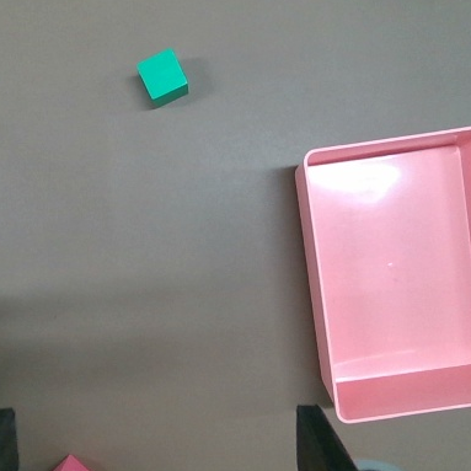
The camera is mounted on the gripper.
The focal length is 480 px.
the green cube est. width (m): 0.048
